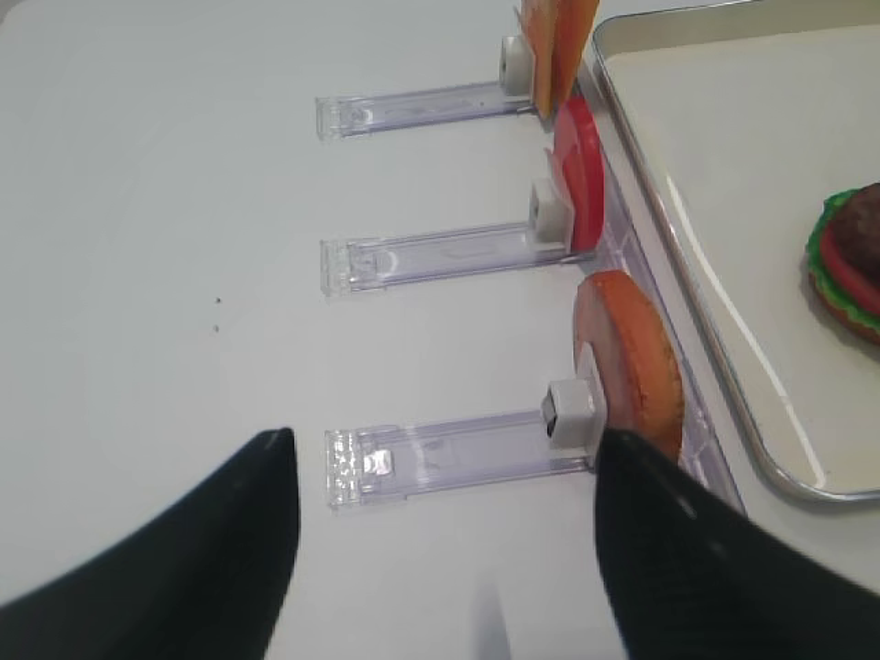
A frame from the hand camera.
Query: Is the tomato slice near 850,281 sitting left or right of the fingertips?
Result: Right.
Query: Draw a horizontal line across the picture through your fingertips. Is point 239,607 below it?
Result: Yes.
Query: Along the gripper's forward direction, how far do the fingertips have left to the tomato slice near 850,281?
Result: About 0.209 meters.
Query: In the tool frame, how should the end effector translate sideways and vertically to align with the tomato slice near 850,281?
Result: Right by 0.201 meters, then down by 0.043 meters.
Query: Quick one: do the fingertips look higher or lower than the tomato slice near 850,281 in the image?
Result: Lower.
